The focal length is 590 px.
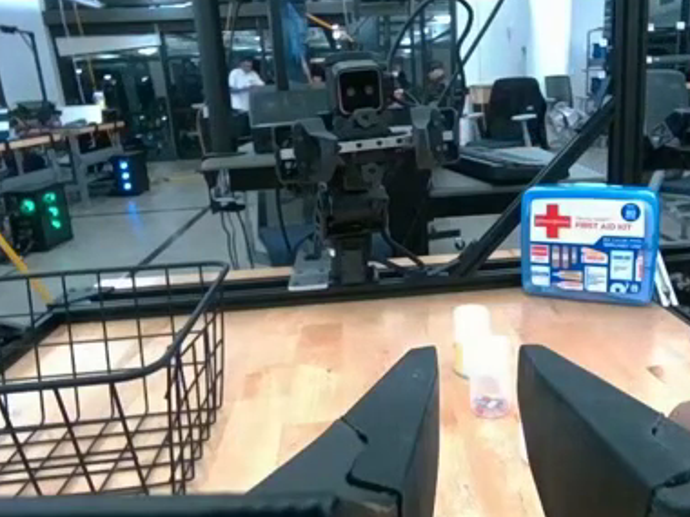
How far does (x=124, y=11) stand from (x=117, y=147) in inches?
47.55

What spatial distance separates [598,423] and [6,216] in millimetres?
5370

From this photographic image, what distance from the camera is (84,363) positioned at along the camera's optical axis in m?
0.655

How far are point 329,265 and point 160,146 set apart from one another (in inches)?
210.87

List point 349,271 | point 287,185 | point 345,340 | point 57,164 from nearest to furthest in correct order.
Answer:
point 287,185, point 345,340, point 349,271, point 57,164

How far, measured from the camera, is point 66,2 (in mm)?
5467

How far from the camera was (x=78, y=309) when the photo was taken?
2.554 ft

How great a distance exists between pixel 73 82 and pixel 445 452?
19.825 ft

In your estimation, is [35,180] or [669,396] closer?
[669,396]

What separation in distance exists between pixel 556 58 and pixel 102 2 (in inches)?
158.69

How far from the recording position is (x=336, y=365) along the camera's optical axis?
59.4cm

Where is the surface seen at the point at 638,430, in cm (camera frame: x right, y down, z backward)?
(3.5, 2.1, -6.6)

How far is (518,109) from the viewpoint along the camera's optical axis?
5174mm

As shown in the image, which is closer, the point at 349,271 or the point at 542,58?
the point at 349,271

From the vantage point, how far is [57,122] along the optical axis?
17.749ft

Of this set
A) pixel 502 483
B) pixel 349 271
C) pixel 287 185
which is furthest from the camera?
pixel 349 271

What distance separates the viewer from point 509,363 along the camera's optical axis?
0.544m

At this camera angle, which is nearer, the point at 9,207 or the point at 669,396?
the point at 669,396

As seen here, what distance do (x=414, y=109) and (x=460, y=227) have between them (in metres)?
0.610

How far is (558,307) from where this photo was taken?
0.680m

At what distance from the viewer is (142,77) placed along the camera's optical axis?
222.98 inches

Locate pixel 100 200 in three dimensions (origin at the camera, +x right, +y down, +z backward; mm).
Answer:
(-2300, -554, -5973)

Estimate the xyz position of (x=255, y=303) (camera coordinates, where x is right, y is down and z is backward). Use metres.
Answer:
(-0.111, 0.058, -0.770)
